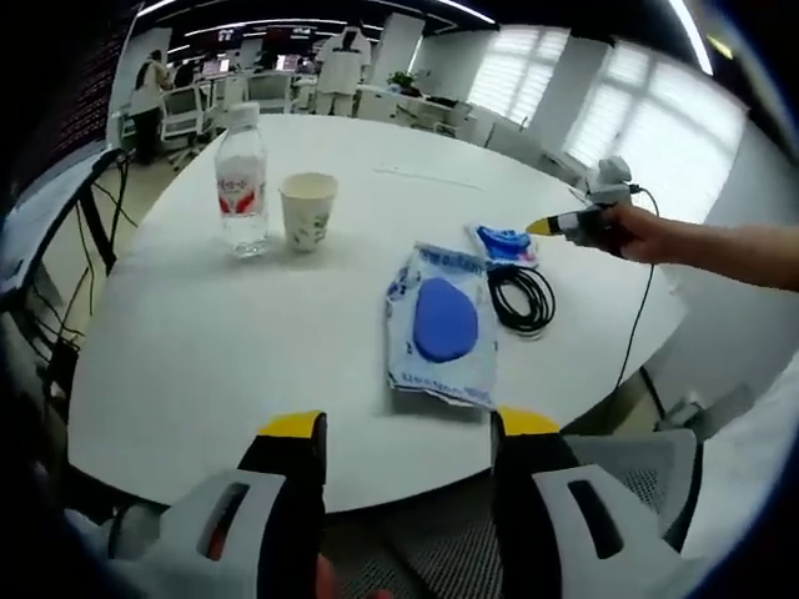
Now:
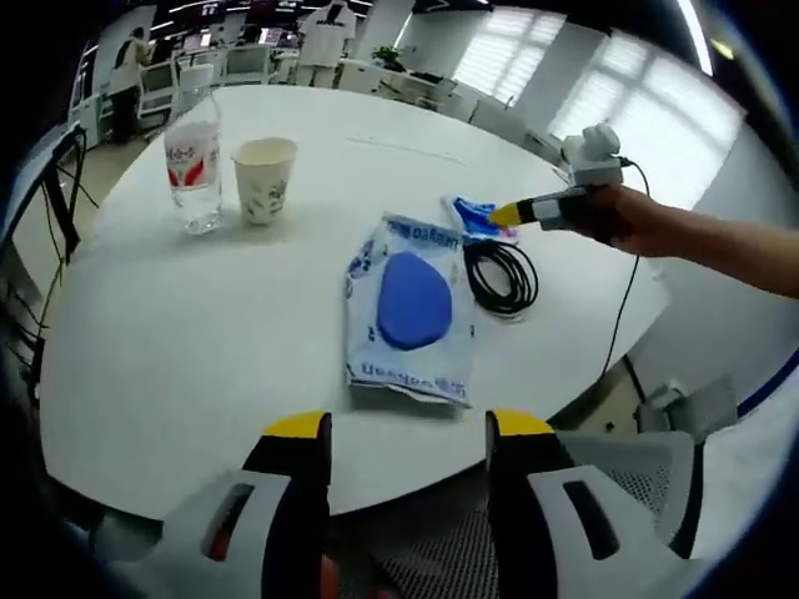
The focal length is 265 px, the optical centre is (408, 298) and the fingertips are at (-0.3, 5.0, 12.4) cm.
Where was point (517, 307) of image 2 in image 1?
[536, 326]
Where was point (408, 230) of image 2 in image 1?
[438, 257]
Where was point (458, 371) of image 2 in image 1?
[484, 380]
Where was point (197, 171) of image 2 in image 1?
[248, 201]
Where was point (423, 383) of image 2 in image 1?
[454, 390]
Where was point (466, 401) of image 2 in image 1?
[491, 406]
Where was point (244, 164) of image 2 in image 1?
[291, 197]
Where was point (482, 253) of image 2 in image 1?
[504, 278]
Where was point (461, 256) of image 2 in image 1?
[485, 280]
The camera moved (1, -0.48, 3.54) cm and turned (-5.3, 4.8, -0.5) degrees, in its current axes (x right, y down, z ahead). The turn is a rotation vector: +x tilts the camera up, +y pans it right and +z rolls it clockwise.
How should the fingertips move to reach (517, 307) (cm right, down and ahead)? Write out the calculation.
Same point in image 1: (536, 326)
Lens distortion: small
Corrected for the turn = (536, 326) rotated by (5.3, -4.8, 0.5) degrees = (509, 302)
Parallax in x = 509 - 517 = -8 px, too small to triangulate
Estimated depth: about 30.7 cm
Right of the camera: about 13.4 cm
Down from the camera: about 1.2 cm
Offset = (right, down, depth) - fingertips = (13.4, 1.2, 30.7) - (-0.3, 5.0, 12.4) = (13.7, -3.8, 18.3) cm
Would the fingertips close on that exact spot? no
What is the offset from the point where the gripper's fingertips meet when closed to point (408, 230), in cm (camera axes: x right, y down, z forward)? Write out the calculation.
Same point in image 1: (438, 257)
Lens distortion: small
Corrected for the turn = (438, 257) rotated by (5.3, -4.8, 0.5) degrees = (416, 232)
Parallax in x = 416 - 408 = 8 px, too small to triangulate
Estimated depth: about 30.5 cm
Right of the camera: about 0.1 cm
Down from the camera: about -8.0 cm
Offset = (right, down, depth) - fingertips = (0.1, -8.0, 30.5) - (-0.3, 5.0, 12.4) = (0.4, -13.0, 18.1) cm
Would the fingertips close on that exact spot? no
